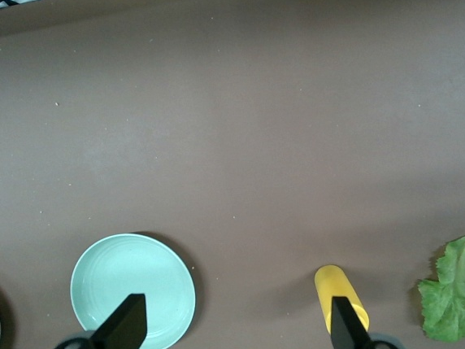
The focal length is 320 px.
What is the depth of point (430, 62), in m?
0.45
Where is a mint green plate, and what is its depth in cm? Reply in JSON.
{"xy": [127, 263], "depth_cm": 49.7}
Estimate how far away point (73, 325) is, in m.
0.53
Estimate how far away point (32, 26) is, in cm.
47.4
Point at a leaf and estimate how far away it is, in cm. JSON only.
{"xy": [459, 308], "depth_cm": 47.3}
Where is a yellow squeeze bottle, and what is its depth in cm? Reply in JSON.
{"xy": [331, 281], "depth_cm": 42.6}
